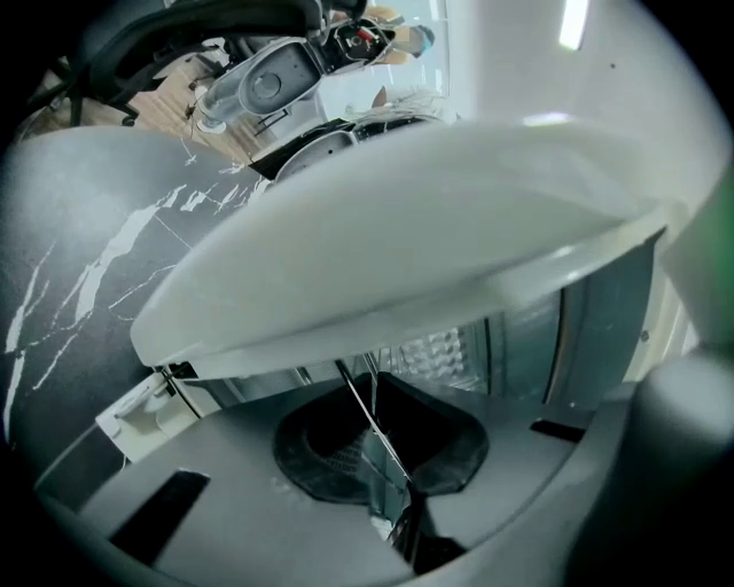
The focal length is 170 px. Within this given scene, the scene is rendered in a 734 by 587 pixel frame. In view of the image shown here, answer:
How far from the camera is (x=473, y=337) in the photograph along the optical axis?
282mm

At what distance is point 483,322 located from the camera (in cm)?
23.1

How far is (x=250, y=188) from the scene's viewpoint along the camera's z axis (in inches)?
6.42

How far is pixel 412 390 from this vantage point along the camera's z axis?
3.06 inches

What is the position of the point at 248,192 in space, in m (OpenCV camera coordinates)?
(-0.141, -0.115, 0.159)

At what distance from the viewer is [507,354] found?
0.223 meters

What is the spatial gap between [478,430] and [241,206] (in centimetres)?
24.4

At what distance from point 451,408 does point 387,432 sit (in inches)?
2.07

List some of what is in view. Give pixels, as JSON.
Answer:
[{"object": "dark marbled table", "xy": [79, 263]}]

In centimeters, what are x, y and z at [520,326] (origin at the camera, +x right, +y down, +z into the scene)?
(22.2, 5.2, 20.8)

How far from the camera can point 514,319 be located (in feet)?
0.680

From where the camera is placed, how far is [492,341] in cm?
22.7

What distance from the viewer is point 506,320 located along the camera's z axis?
210 millimetres
